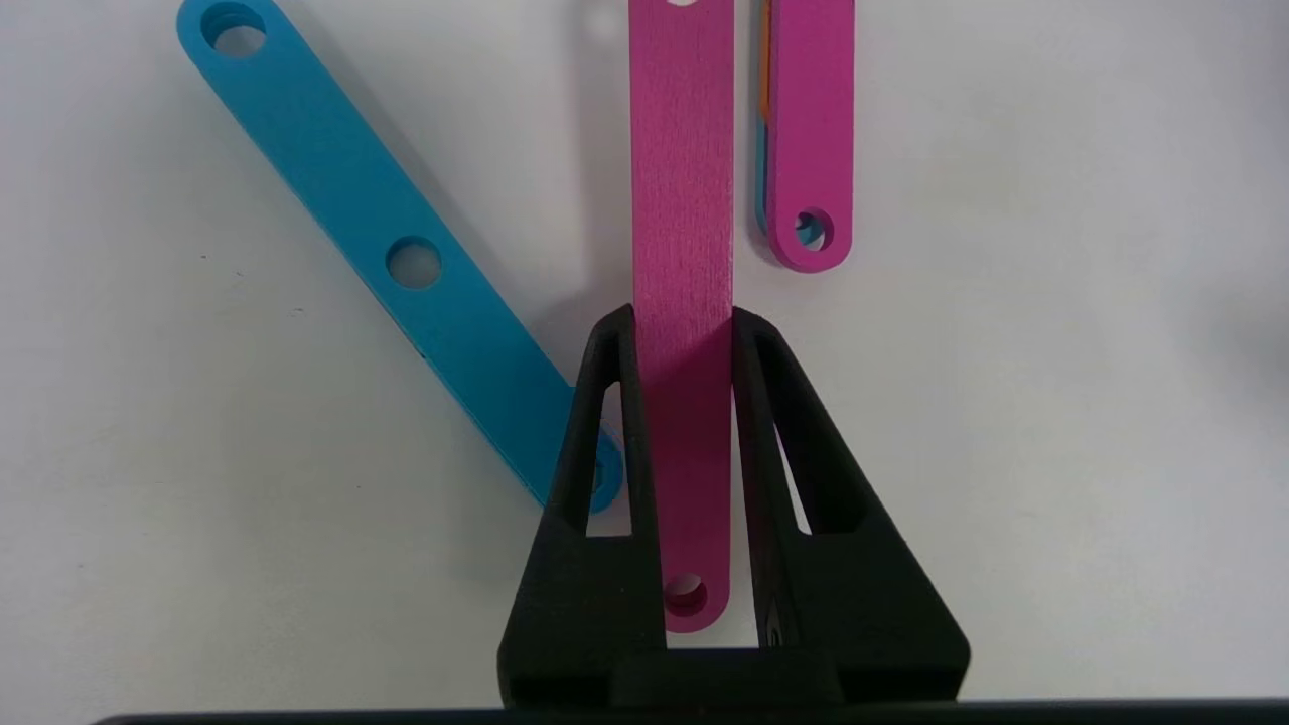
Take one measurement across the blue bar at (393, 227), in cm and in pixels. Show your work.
True span ≈ 1.8 cm
Edges: (349, 262), (427, 202)
Apparent span = √((427 − 349)² + (262 − 202)²) = 98 px
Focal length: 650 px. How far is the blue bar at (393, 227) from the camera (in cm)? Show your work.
Depth = focal length × true span / apparent span = 650 × 1.8 / 98 = 11.9 cm
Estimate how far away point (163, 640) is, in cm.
11.0
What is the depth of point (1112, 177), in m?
0.18
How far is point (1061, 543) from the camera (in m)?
0.17
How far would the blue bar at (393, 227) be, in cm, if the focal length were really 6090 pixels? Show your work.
Depth = focal length × true span / apparent span = 6090 × 1.8 / 98 = 111.9 cm
